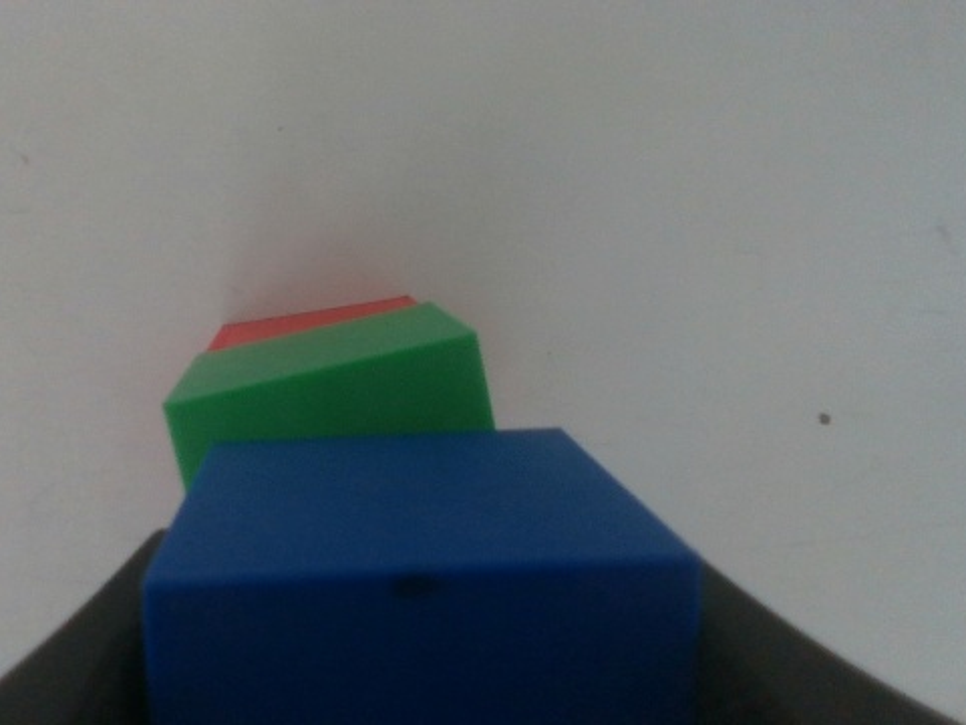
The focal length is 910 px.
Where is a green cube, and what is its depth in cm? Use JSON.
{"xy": [373, 375], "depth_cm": 15.2}
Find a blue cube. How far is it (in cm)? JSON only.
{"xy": [405, 576], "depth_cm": 9.1}
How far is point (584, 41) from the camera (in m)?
0.238
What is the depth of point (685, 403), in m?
0.253
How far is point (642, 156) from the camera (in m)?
0.243
